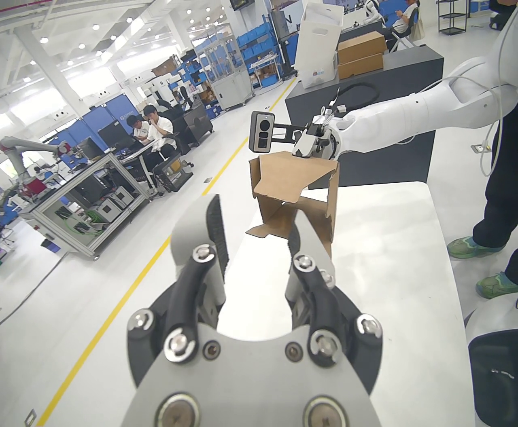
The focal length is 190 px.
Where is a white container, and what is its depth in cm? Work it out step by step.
Position in the image: (319, 49)
Opposite edges: (297, 43), (336, 47)
Size in the image = √((336 - 297)² + (47 - 43)²) = 39 px
Real size ≈ 19.8 cm
Depth = focal length · real size / size in the image = 190 · 19.8 / 39 = 96.5 cm
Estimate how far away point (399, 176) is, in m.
1.23
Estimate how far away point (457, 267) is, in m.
0.96
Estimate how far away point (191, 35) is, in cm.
610.8
